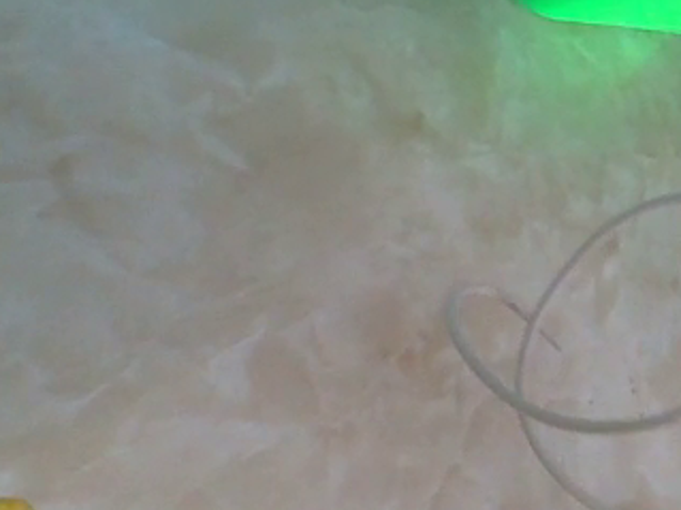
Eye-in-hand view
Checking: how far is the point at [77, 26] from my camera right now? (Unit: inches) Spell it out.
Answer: nine inches
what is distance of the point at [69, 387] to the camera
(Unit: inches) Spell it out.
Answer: eight inches
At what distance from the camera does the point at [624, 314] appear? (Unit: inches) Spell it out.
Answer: fourteen inches
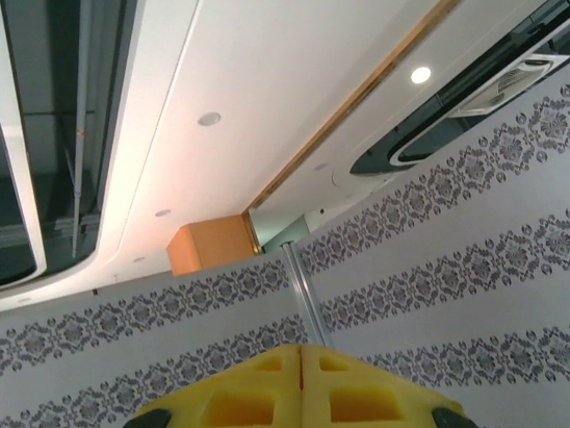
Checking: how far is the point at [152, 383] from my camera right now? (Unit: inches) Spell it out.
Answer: thirty inches
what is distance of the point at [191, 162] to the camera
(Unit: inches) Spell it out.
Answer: one hundred twelve inches
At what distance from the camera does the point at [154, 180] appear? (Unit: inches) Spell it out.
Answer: one hundred fourteen inches
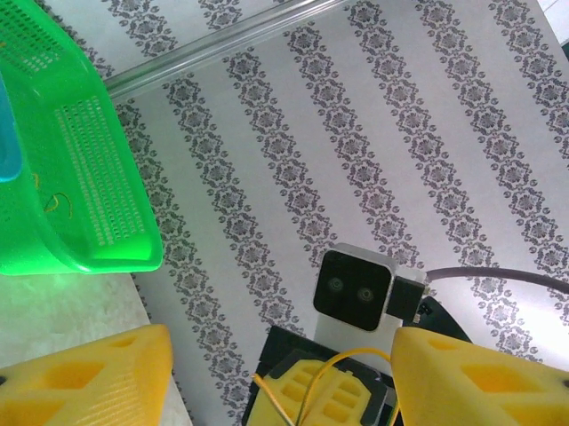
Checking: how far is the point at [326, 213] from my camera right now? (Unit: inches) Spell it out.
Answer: twenty-seven inches
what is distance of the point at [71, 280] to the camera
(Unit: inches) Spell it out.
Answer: eighteen inches
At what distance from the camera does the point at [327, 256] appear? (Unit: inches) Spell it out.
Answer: eight inches
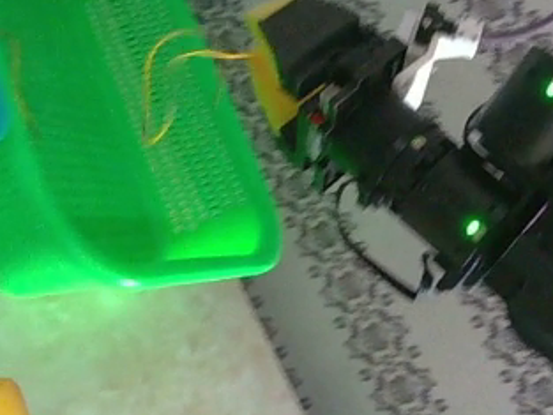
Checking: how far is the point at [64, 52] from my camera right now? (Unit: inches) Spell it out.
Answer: twenty-four inches
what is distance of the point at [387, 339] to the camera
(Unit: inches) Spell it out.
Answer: twenty-eight inches
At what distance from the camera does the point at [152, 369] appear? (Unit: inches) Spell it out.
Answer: twenty-one inches
